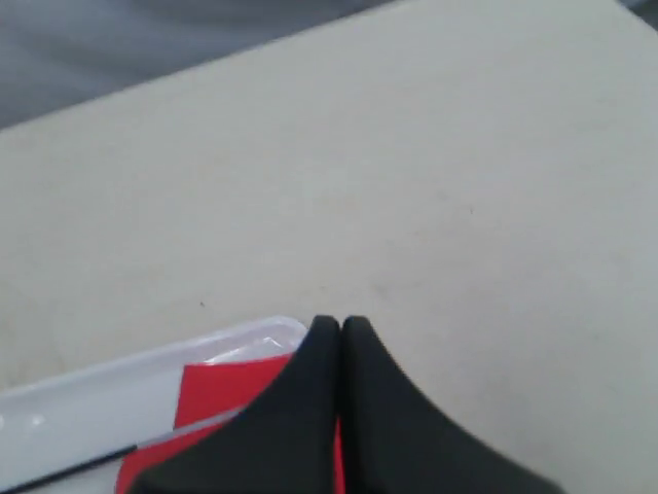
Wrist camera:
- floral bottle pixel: floral bottle not visible
- the surface at (x=623, y=408) range from camera: 32.4 centimeters
- the surface at (x=145, y=256) depth (from camera): 46.4 centimeters
